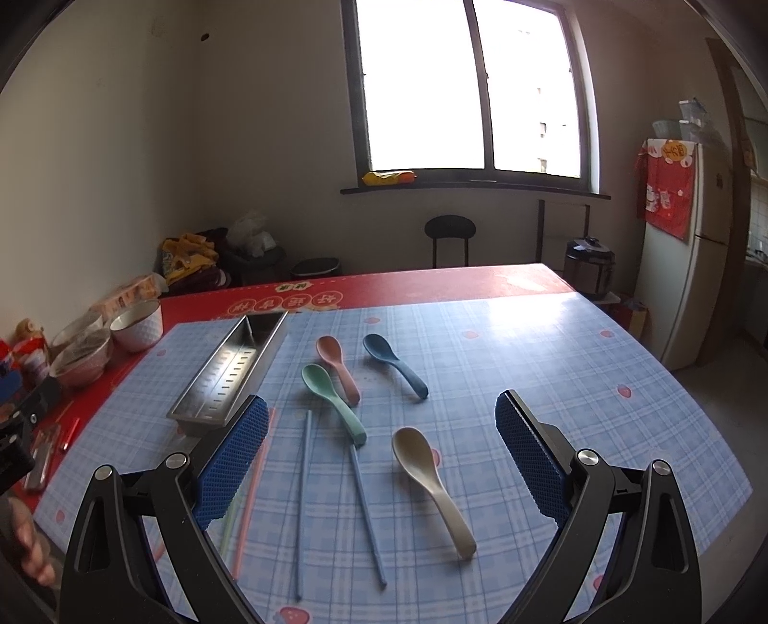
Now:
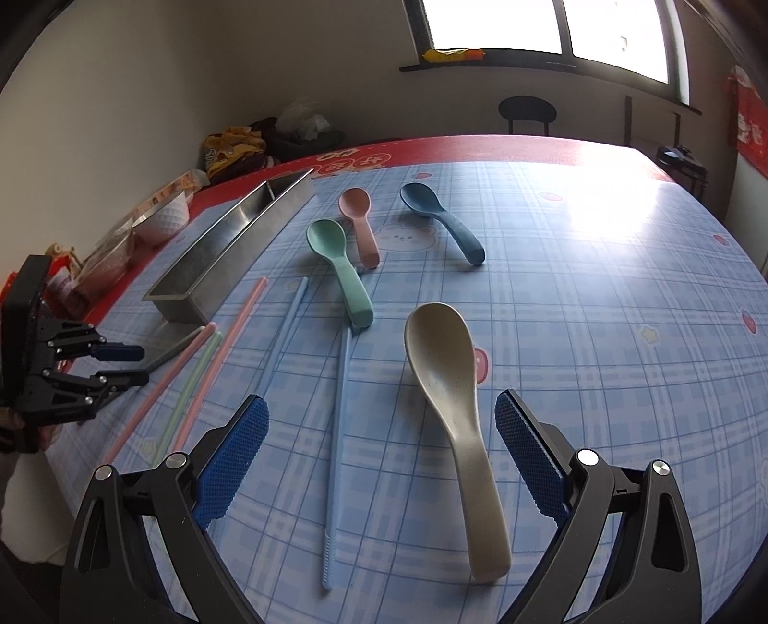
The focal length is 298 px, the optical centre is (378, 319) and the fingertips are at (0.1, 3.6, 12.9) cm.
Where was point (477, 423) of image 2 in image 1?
[441, 485]
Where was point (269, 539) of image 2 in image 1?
[338, 569]
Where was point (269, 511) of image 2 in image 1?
[333, 554]
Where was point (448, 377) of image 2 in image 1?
[420, 464]
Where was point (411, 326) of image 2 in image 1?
[394, 441]
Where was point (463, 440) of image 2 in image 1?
[437, 493]
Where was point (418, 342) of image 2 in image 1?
[400, 449]
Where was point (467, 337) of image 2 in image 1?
[426, 443]
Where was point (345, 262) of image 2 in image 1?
[340, 401]
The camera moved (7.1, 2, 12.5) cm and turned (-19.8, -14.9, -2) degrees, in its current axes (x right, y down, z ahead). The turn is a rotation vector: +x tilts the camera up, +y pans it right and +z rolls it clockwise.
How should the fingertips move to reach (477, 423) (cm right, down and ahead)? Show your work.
Same point in image 1: (441, 485)
Lens distortion: too large to triangulate
Depth ≈ 12.2 cm
Right of the camera ≈ 4.4 cm
Down from the camera ≈ 4.7 cm
From the fingertips = (right, down, depth) − fingertips = (4.4, 4.7, 12.2) − (0.1, 3.6, 12.9) = (4.3, 1.1, -0.7) cm
Between the fingers? maybe
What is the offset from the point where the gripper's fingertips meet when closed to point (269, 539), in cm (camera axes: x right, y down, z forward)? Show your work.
Same point in image 1: (338, 569)
Lens distortion: large, but it has little effect on this depth
Corrected for the turn = (338, 569) rotated by (19.8, 14.9, 2) degrees = (411, 428)
Parallax in x = 411 − 269 = 142 px
Pixels from centre = 411 − 378 = 33 px
Depth = (focal length × move right − pixels from centre × move ahead) / parallax = (298 × 7.1 − 33 × 12.5) / 142 = (2115.8 − 412.5) / 142 = 1703.3 / 142 = 12.0 cm
Right of the camera ≈ -5.9 cm
Down from the camera ≈ 12.0 cm
From the fingertips = (right, down, depth) − fingertips = (-5.9, 12.0, 12.0) − (0.1, 3.6, 12.9) = (-6.0, 8.4, -0.9) cm
Between the fingers? no
